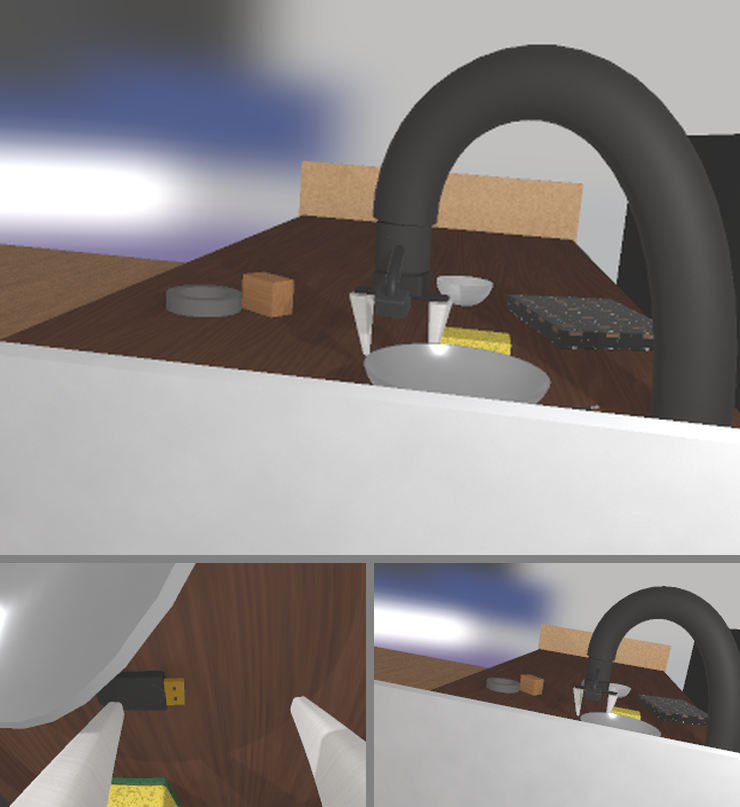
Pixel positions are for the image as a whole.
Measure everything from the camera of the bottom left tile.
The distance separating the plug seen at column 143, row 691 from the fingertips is 3.2 cm.
